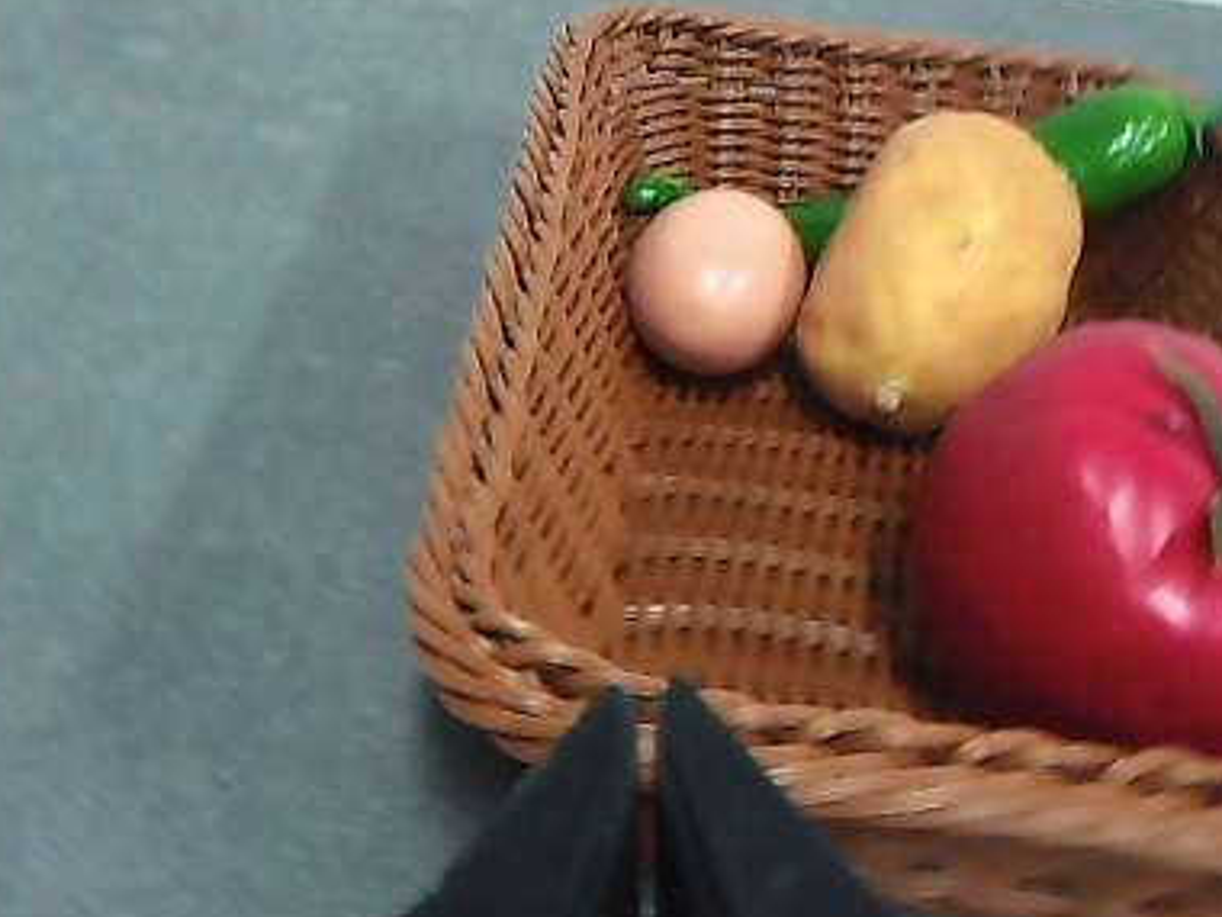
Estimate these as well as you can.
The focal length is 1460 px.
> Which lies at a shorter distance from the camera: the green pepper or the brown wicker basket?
brown wicker basket
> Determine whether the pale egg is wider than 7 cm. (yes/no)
no
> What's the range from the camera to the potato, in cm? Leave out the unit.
31.8
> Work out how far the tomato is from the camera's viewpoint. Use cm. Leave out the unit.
23.1
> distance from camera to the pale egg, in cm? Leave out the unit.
34.0
